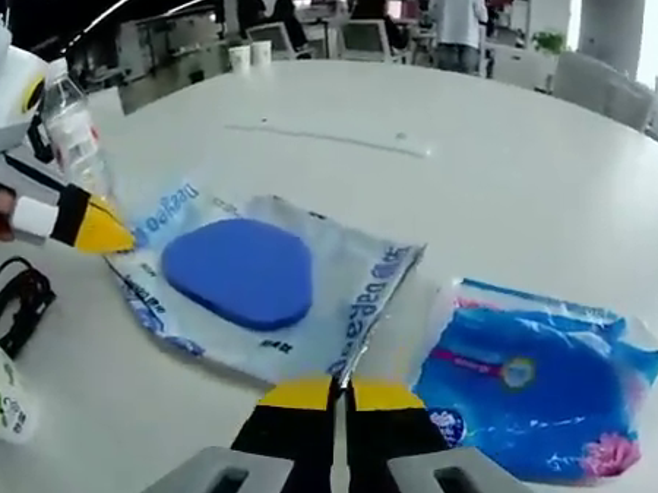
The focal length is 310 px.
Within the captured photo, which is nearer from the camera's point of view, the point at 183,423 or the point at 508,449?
the point at 508,449

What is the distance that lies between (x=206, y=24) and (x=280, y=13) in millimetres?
2956

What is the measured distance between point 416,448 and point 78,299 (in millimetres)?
249

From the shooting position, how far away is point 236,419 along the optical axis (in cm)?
12.5

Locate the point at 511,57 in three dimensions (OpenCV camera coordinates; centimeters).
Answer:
(159.7, -166.6, 199.7)

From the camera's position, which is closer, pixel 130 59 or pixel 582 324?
pixel 582 324

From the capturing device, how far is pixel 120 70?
359.4 cm

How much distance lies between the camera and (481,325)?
0.109m

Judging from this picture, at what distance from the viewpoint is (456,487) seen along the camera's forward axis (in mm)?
47

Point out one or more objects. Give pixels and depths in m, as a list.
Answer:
- blue packet (535, 382): 0.108 m

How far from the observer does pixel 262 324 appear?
0.156 metres

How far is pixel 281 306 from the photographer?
0.161 metres

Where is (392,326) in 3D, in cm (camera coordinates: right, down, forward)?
(3.4, 4.3, 16.0)

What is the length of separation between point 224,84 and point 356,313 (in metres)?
0.770

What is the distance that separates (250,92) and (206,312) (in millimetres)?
554

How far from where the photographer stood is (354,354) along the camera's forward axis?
139 millimetres

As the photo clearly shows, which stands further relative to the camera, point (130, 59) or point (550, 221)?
point (130, 59)

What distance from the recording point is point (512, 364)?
0.369ft
